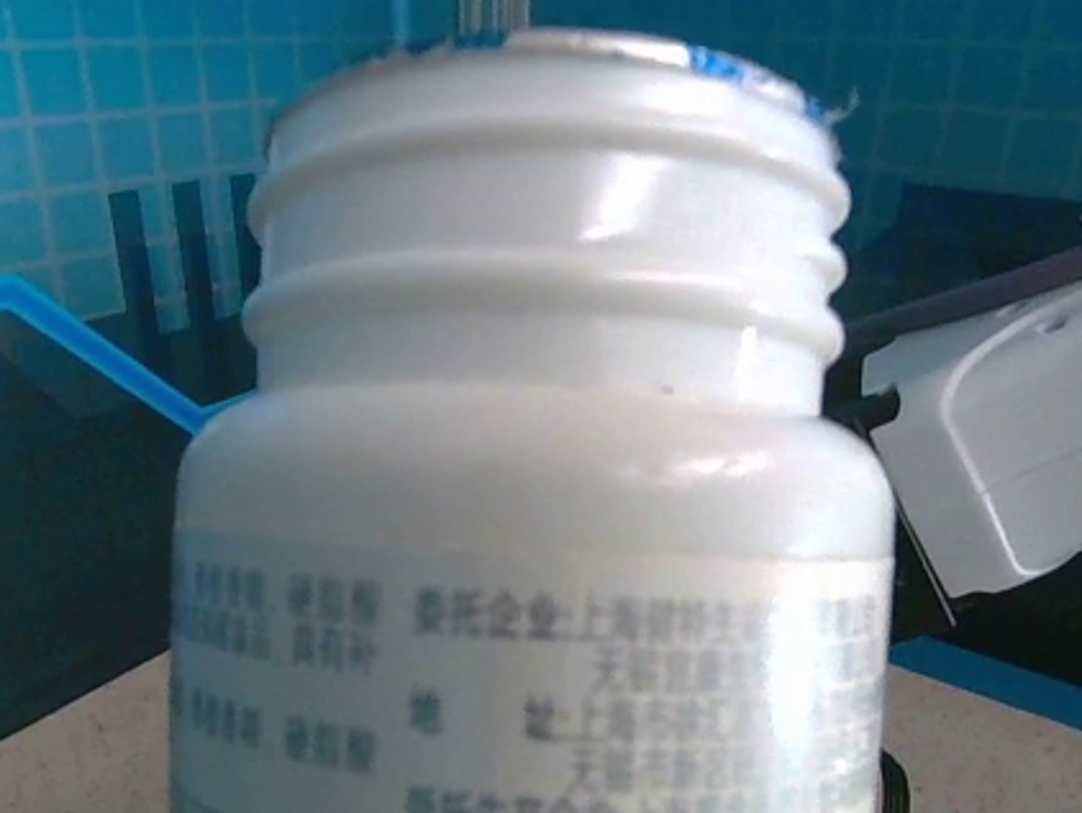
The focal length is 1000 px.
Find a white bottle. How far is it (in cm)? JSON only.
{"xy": [521, 578], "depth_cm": 4.8}
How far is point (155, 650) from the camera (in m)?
0.672
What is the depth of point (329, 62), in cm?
64.7
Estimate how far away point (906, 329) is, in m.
0.253
